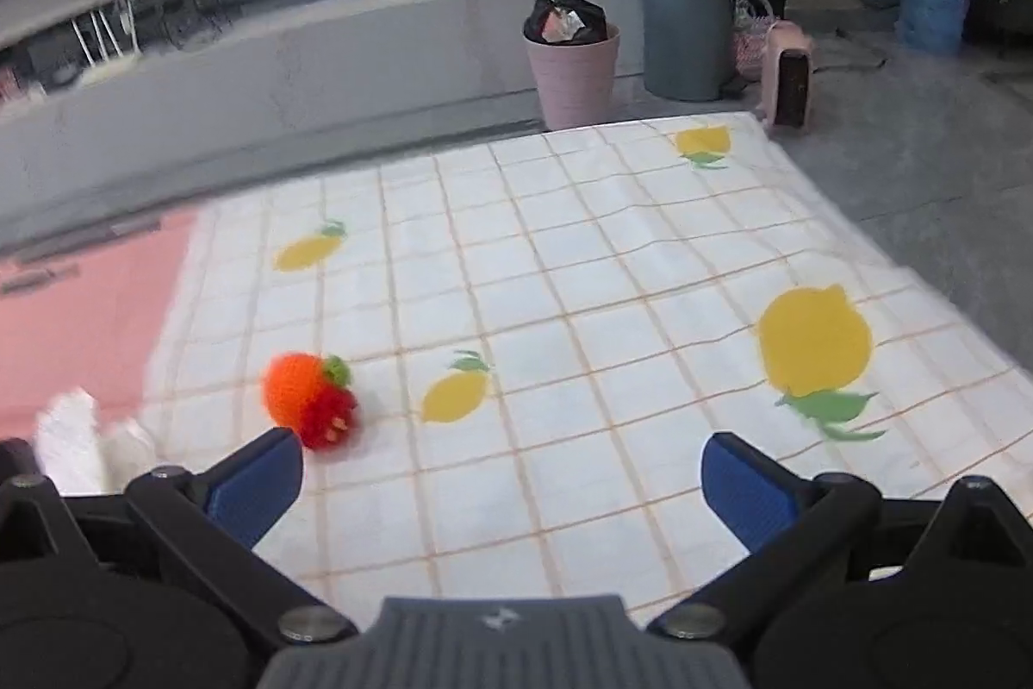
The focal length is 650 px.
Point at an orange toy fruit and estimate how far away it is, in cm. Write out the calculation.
Position in the image: (306, 392)
Edge pixels: (309, 353), (309, 447)
Size in the image = 447 - 353 = 94 px
True size ≈ 4.8 cm
Distance = focal length · true size / size in the image = 650 · 4.8 / 94 = 33.2 cm
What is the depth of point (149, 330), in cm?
40.4
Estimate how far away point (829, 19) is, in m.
2.008
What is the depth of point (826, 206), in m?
0.477
